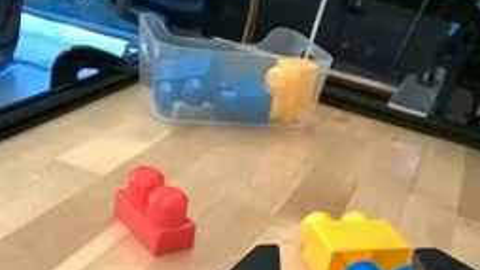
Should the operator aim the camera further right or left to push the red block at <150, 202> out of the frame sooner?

right

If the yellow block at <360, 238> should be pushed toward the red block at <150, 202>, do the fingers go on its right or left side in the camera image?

right

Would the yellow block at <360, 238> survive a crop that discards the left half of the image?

yes

